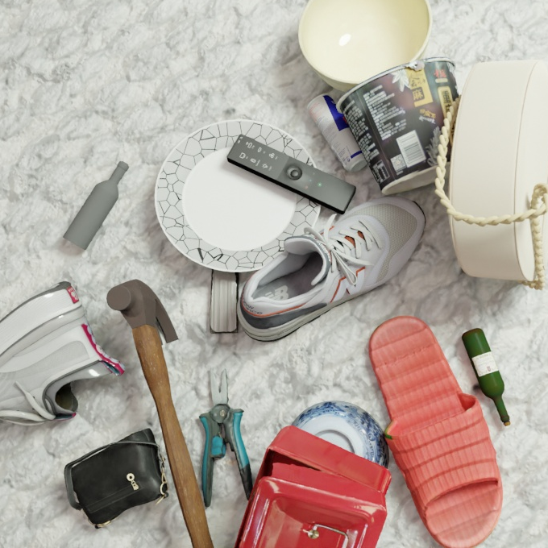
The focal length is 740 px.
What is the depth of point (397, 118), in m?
0.747
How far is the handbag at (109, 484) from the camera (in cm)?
77.9
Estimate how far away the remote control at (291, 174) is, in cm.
84.4
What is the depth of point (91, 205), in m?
0.859
